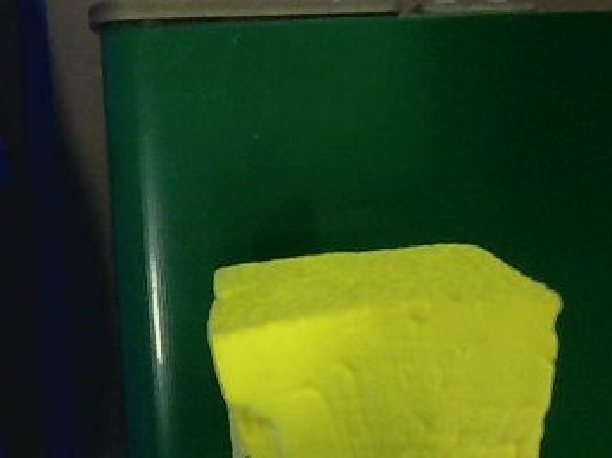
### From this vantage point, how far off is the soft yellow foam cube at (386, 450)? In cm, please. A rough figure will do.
14 cm.

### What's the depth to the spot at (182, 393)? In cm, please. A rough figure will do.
21 cm.

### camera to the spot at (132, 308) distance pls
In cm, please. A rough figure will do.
21 cm.

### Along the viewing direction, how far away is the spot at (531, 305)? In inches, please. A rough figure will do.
5 in.

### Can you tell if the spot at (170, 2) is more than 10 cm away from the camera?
Yes.

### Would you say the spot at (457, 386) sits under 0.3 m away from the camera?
Yes.

